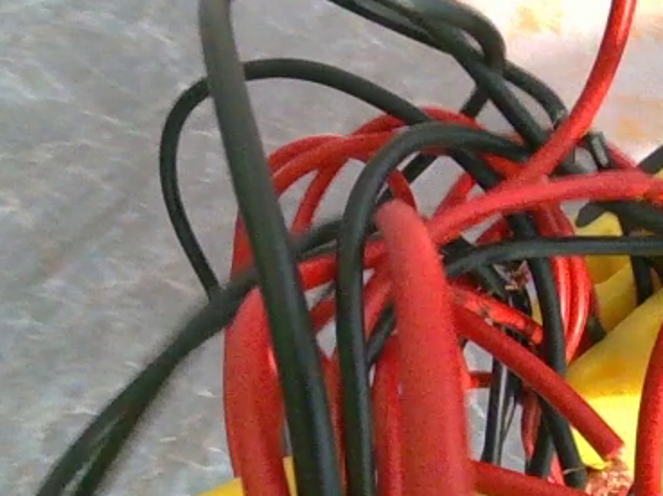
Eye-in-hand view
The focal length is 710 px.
Operator: Range to the spot at pixel (656, 121)? (Unit: inches)
Robot: About 25.0 inches.
Operator: Distance from camera: which is greater, the spot at pixel (469, 83) or the spot at pixel (205, 159)?
Robot: The spot at pixel (469, 83).
Operator: What's the camera depth reading for the spot at pixel (347, 47)? (Unit: inches)
Robot: About 19.3 inches.
Operator: Between the spot at pixel (268, 31) and the spot at pixel (119, 2), which is further from where the shot was taken?
Robot: The spot at pixel (268, 31).
